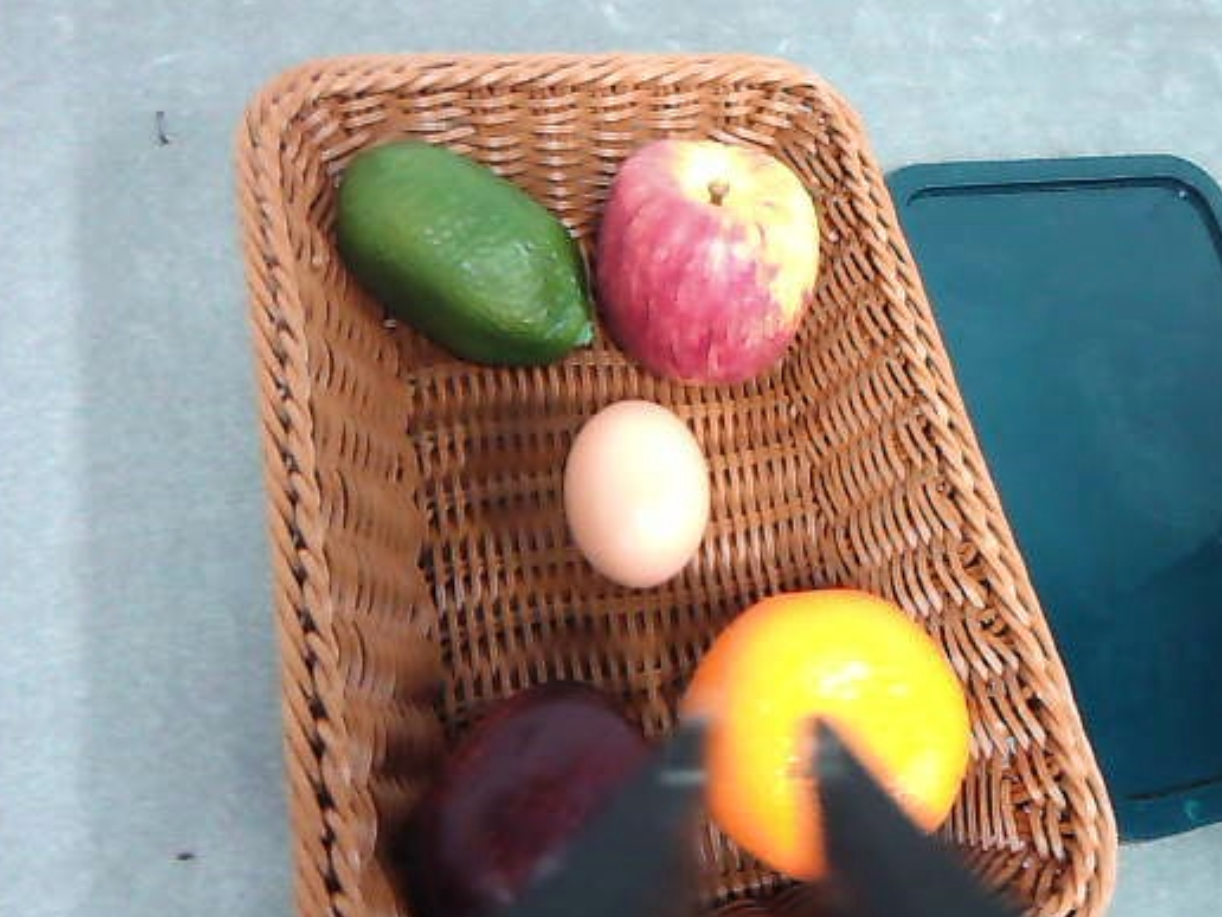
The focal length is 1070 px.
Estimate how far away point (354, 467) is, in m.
0.300
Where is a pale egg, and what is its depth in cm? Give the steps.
Position in the image: (638, 494)
Opposite edges: (638, 401), (638, 588)
Span in pixels = 588 - 401 = 187 px
Actual span ≈ 5.6 cm
Depth = focal length × actual span / span in pixels = 1070 × 5.6 / 187 = 32.0 cm
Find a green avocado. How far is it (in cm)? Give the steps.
Position in the image: (465, 254)
Opposite edges: (420, 330), (512, 184)
Span in pixels = √((512 - 420)² + (330 - 184)²) = 173 px
Actual span ≈ 5.3 cm
Depth = focal length × actual span / span in pixels = 1070 × 5.3 / 173 = 32.8 cm
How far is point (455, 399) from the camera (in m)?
0.351
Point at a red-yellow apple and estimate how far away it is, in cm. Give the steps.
Position in the image: (709, 261)
Opposite edges: (690, 379), (724, 142)
Span in pixels = √((724 - 690)² + (379 - 142)²) = 239 px
Actual span ≈ 7.5 cm
Depth = focal length × actual span / span in pixels = 1070 × 7.5 / 239 = 33.6 cm
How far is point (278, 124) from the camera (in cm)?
31.8
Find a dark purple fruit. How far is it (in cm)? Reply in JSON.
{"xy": [519, 802], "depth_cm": 24.6}
